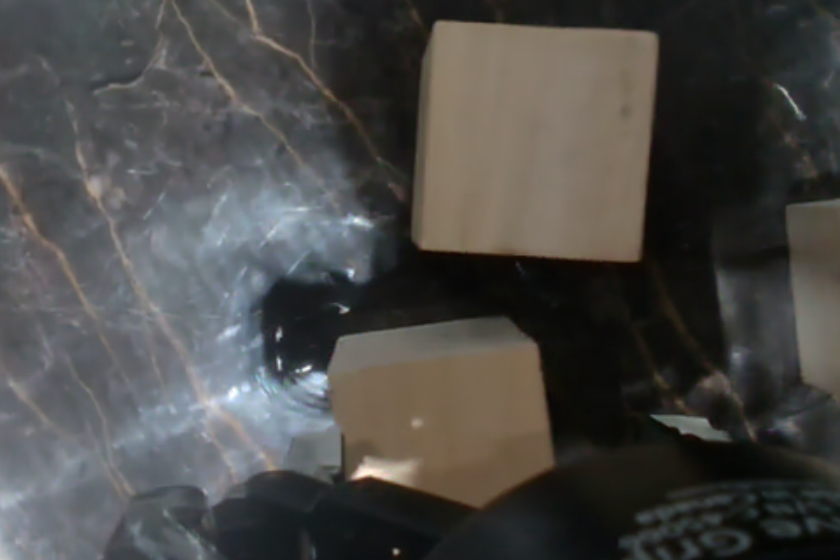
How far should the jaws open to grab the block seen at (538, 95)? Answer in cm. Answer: 6.0
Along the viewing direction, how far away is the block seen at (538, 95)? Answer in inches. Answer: 8.2
